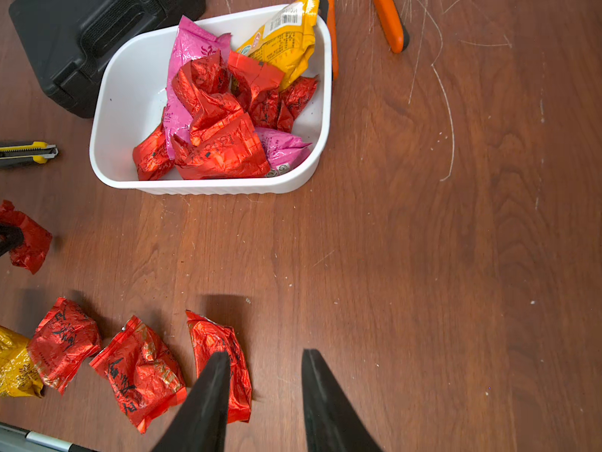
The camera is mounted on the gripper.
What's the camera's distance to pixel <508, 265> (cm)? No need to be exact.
24 cm
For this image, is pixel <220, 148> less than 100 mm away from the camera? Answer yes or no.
no
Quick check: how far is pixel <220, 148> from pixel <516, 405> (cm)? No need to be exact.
30 cm
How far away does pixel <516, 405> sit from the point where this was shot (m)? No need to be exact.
0.22 m
